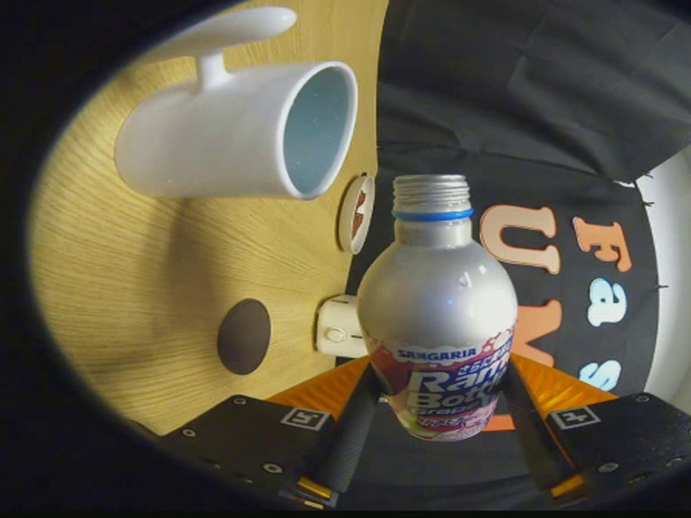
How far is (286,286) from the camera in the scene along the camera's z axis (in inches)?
14.16

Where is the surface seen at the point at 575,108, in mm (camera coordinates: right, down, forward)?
(616, -524, 509)

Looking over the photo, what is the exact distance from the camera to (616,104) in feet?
1.35

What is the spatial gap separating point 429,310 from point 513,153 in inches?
36.85

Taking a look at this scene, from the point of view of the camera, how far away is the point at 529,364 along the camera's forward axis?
10.2cm

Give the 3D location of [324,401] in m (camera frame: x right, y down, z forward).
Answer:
(-0.012, 0.063, 0.099)

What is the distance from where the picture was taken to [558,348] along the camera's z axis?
0.61 metres

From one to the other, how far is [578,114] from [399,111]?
1.807 ft

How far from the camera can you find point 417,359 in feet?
0.30

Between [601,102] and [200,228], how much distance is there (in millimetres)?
967

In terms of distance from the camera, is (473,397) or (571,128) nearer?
(473,397)

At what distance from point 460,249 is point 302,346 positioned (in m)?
0.41

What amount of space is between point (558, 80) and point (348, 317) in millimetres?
856

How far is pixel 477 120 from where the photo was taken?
2.279 ft

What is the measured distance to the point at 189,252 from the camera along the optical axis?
0.553 ft

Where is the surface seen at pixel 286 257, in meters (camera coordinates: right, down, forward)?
(-0.073, -0.002, 0.345)

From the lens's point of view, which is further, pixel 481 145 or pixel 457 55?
pixel 481 145

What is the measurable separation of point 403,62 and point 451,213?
0.76 m

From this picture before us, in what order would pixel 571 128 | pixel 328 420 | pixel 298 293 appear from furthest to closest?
pixel 571 128, pixel 298 293, pixel 328 420

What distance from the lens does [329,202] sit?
0.47 m

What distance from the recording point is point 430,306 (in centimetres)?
8.5

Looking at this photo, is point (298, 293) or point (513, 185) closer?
point (298, 293)

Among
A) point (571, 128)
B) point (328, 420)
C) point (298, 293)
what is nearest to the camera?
point (328, 420)
